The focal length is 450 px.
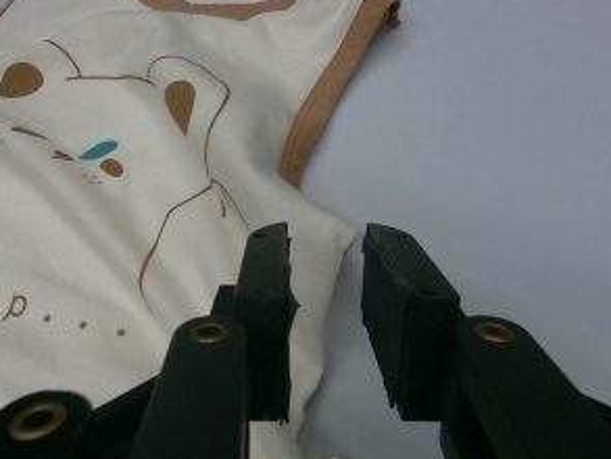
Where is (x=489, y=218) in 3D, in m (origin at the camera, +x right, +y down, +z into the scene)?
(0.064, -0.004, 0.160)

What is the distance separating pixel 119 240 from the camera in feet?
0.558

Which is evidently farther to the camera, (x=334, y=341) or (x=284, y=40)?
(x=284, y=40)

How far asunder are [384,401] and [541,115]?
0.125 metres

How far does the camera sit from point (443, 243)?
0.515 feet

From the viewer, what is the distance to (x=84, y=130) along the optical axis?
7.92 inches

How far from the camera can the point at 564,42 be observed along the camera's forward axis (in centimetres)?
19.7

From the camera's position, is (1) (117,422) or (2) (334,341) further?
(2) (334,341)

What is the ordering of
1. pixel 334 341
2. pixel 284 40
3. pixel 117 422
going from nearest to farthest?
pixel 117 422
pixel 334 341
pixel 284 40

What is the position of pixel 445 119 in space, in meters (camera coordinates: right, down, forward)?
(0.055, -0.044, 0.183)

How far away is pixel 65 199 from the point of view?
0.599 ft

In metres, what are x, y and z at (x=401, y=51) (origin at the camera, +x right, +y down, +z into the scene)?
(0.043, -0.080, 0.204)

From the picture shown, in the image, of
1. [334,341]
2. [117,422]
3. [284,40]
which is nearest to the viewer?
[117,422]

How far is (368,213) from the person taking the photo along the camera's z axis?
0.166 meters

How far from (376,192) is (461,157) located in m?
0.036

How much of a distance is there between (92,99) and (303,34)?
0.342ft

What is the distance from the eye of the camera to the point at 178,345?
0.218ft

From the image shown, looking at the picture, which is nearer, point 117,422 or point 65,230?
point 117,422

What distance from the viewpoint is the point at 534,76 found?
7.45 inches

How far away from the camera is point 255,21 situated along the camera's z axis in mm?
225

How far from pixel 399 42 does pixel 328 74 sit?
3.7cm

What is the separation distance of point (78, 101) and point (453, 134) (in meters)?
0.170
